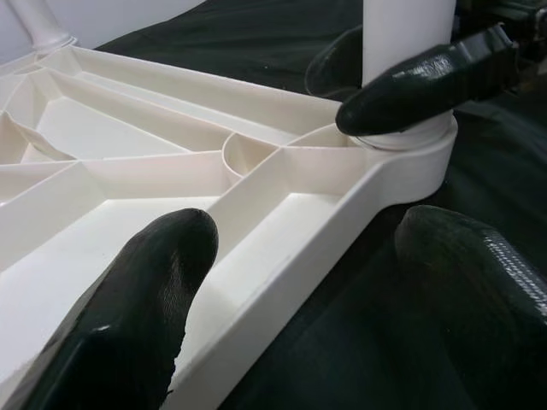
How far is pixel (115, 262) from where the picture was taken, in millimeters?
46 millimeters.

